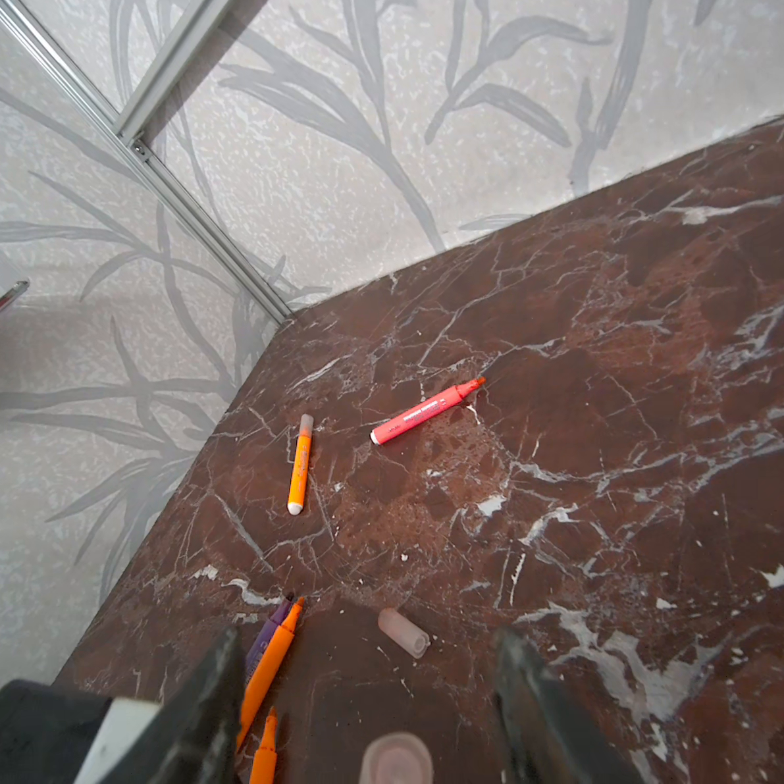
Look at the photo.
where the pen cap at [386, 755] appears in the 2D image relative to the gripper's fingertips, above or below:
below
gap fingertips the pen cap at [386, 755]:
230 mm
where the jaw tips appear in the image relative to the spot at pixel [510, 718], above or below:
above
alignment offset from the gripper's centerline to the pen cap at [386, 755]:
16 mm right, 214 mm down
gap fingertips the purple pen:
318 mm
